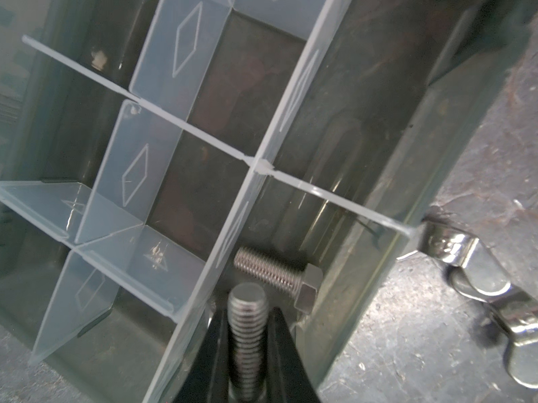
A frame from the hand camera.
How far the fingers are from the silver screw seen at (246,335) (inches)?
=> Close to 0.5 inches.
